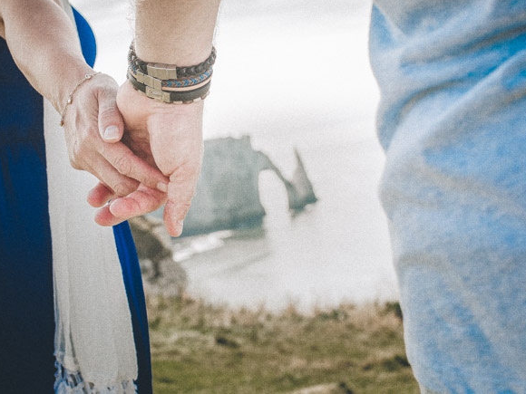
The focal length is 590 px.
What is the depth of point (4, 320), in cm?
59.8
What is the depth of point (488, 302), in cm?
30.9
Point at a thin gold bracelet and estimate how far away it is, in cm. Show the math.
Position in the image: (72, 94)
Opposite edges: (60, 126), (93, 72)
Span in pixels = √((93 - 60)² + (126 - 72)²) = 63 px
Real span ≈ 5.5 cm
Distance = focal length · real span / span in pixels = 590 · 5.5 / 63 = 51.5 cm
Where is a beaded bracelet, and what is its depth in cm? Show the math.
Position in the image: (170, 79)
Opposite edges: (127, 74), (209, 82)
Span in pixels = √((209 - 127)² + (82 - 74)²) = 82 px
Real span ≈ 6.4 cm
Distance = focal length · real span / span in pixels = 590 · 6.4 / 82 = 46.0 cm
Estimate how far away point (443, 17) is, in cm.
32.8
